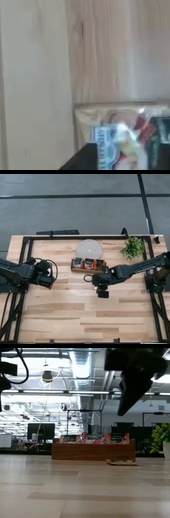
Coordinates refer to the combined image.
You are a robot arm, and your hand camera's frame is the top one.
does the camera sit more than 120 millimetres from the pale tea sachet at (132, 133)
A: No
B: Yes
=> B
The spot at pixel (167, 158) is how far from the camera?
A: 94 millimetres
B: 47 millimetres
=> A
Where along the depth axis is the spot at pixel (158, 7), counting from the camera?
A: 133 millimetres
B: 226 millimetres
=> B
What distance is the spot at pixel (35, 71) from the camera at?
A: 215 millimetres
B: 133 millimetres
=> A
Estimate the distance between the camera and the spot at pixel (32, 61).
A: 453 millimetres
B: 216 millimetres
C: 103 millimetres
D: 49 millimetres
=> B
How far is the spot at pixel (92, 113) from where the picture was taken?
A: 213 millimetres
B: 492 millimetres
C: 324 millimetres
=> A
